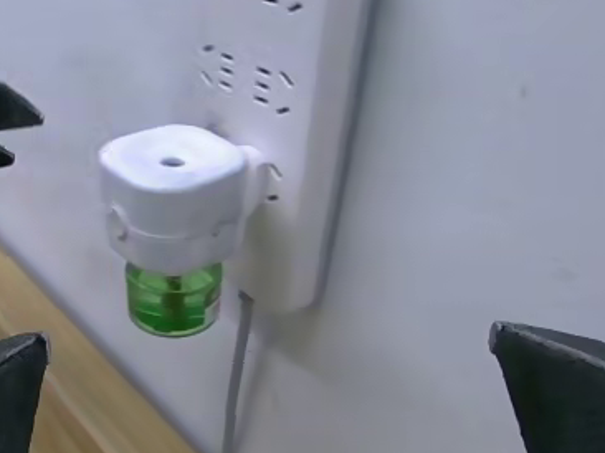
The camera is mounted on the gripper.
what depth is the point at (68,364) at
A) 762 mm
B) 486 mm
B
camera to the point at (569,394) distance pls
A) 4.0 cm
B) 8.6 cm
B
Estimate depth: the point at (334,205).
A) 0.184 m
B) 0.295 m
B
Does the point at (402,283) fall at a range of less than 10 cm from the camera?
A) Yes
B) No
B
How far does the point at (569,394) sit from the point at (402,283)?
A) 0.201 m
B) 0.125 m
A
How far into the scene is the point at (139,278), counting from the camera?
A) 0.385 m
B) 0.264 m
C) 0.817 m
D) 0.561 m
B
